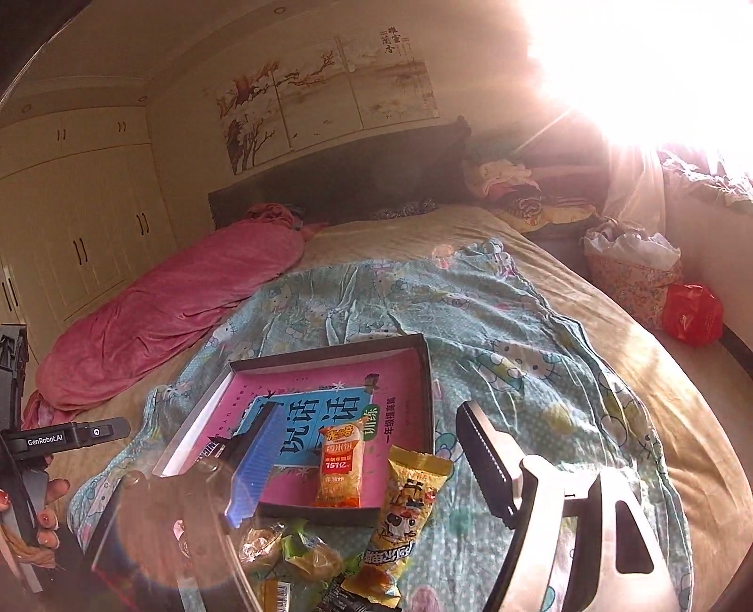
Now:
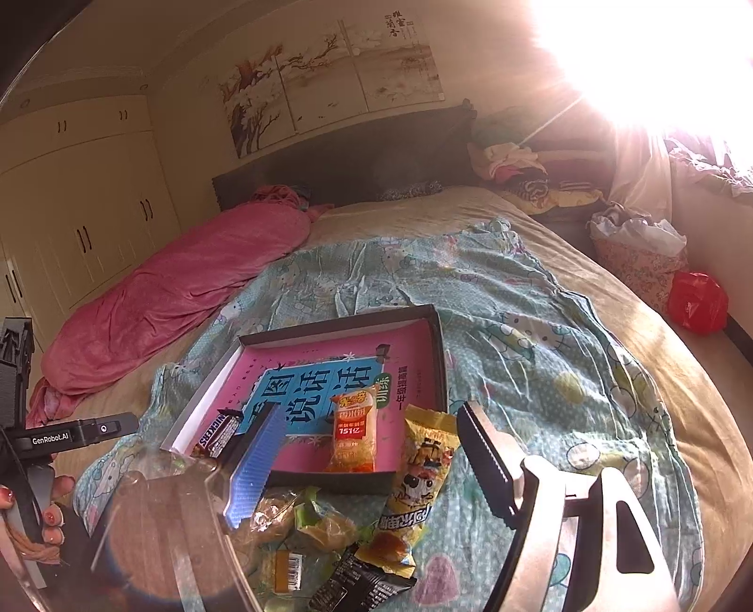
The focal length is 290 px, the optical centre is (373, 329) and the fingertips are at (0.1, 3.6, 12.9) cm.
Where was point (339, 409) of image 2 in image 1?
[326, 442]
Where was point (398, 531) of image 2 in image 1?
[382, 566]
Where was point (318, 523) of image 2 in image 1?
[305, 554]
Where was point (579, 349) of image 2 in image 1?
[569, 377]
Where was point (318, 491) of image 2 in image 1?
[305, 523]
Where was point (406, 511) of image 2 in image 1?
[390, 547]
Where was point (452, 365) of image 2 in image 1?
[441, 396]
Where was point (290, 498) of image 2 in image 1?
[278, 530]
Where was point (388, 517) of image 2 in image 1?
[372, 552]
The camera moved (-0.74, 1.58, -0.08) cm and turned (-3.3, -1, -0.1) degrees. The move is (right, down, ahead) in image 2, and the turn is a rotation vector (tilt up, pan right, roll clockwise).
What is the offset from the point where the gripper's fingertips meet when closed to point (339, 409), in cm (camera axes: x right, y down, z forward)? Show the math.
Same point in image 1: (326, 442)
Lens distortion: too large to triangulate
Depth by eye ≈ 24.9 cm
Right of the camera ≈ -3.1 cm
Down from the camera ≈ 7.0 cm
From the fingertips = (right, down, depth) - fingertips = (-3.1, 7.0, 24.9) - (0.1, 3.6, 12.9) = (-3.2, 3.4, 12.0) cm
Is that point where the fingertips would close? no
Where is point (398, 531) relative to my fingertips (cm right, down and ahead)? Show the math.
Same point in image 1: (382, 566)
Lens distortion: too large to triangulate
Depth by eye ≈ 14.2 cm
Right of the camera ≈ 1.5 cm
Down from the camera ≈ 12.1 cm
From the fingertips = (right, down, depth) - fingertips = (1.5, 12.1, 14.2) - (0.1, 3.6, 12.9) = (1.4, 8.5, 1.3) cm
Is that point where the fingertips would close? no
